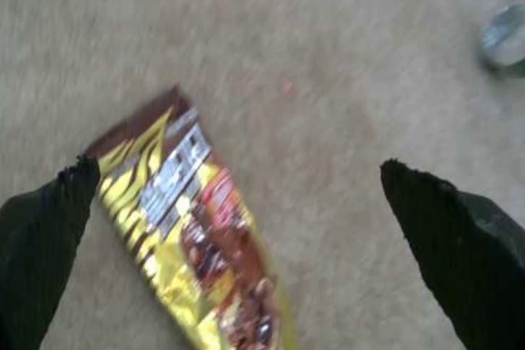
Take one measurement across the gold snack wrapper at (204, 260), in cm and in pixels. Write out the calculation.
Real span ≈ 6.8 cm
Opposite edges: (154, 288), (258, 232)
Span in the image = √((258 − 154)² + (288 − 232)²) = 118 px
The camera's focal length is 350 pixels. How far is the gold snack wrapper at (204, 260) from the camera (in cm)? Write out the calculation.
Depth = focal length × real span ÷ span in the image = 350 × 6.8 ÷ 118 = 20.2 cm
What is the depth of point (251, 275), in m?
0.200
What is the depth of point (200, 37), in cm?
25.4
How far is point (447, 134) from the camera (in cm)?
36.4
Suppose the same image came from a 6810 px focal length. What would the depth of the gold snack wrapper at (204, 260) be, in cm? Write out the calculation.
Depth = focal length × real span ÷ span in the image = 6810 × 6.8 ÷ 118 = 392.4 cm
